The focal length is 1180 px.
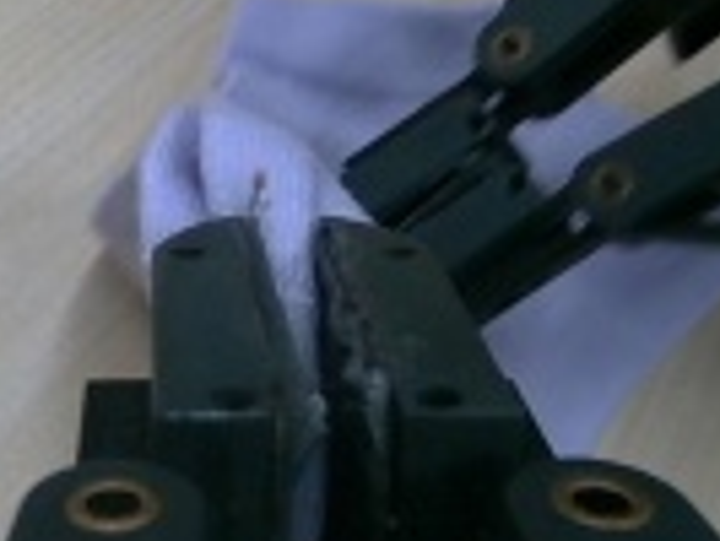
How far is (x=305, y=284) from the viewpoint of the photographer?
10.1 cm

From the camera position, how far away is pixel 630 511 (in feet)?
0.236

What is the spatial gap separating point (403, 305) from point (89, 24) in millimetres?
136

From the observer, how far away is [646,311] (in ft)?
0.718

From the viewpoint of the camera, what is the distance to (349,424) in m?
0.085

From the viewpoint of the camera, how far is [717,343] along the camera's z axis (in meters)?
0.224

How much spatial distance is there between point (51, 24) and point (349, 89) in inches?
2.21

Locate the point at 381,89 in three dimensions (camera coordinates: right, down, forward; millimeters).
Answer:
(3, -34, 222)

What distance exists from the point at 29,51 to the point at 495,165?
88 mm

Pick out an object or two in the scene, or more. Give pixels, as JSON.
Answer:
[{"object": "fabric", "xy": [262, 165]}]

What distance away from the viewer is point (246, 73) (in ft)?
0.694

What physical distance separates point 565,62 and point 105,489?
10.8 centimetres

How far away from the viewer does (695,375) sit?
8.54 inches

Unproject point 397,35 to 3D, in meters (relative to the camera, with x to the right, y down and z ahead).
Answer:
(0.007, -0.046, 0.230)

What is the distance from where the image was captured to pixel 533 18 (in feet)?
0.520

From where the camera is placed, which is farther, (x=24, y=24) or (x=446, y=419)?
(x=24, y=24)
